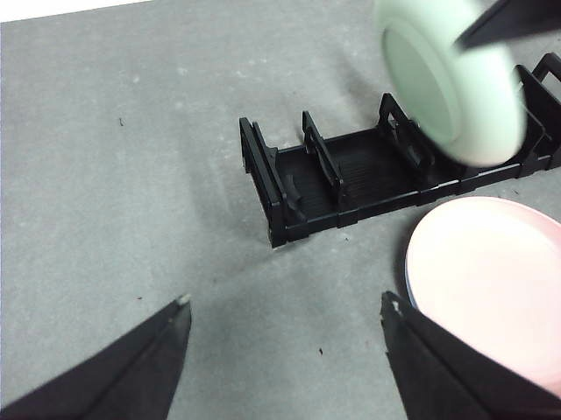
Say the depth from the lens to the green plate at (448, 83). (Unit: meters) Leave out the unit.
0.275
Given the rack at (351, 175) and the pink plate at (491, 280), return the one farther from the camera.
rack
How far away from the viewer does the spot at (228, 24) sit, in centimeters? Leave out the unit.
64.1
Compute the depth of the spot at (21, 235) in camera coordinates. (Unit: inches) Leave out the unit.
16.7
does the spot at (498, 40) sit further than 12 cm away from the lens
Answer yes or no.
yes
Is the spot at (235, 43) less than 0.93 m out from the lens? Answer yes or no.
yes
